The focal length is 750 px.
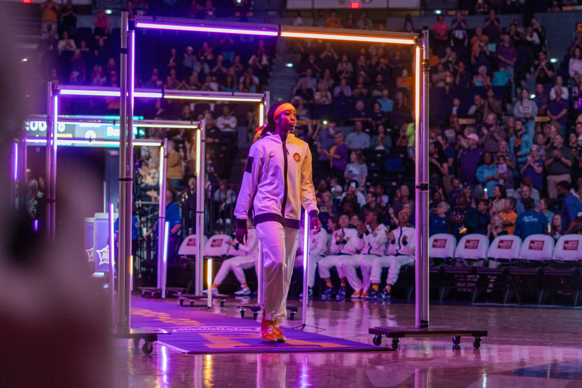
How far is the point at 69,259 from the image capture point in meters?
1.37

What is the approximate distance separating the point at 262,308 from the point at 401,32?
3024mm

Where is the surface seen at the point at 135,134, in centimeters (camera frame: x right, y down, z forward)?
(-293, -112, 1413)

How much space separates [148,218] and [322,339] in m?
9.83

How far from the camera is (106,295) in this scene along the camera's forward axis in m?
1.51

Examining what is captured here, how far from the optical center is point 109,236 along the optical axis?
22.9 ft

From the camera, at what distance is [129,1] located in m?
22.6

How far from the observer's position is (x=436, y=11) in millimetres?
22406

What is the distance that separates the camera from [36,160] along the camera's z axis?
15.5 metres

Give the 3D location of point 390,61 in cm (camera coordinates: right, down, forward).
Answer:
(273, -365, 2062)

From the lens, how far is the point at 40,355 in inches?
52.0

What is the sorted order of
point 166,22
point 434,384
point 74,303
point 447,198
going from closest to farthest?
point 74,303
point 434,384
point 166,22
point 447,198

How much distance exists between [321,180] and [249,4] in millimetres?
9958

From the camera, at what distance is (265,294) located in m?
6.34

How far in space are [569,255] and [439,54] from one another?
936cm

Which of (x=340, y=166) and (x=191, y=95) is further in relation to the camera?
(x=340, y=166)

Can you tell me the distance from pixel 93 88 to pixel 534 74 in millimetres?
14101

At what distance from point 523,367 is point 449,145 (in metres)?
11.7

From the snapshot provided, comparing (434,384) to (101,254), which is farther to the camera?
(101,254)

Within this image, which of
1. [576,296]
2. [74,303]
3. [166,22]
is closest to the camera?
[74,303]

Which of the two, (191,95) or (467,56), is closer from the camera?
(191,95)

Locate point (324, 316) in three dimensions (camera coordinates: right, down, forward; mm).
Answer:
(432, 1594, 9812)

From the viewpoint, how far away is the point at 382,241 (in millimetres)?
13758
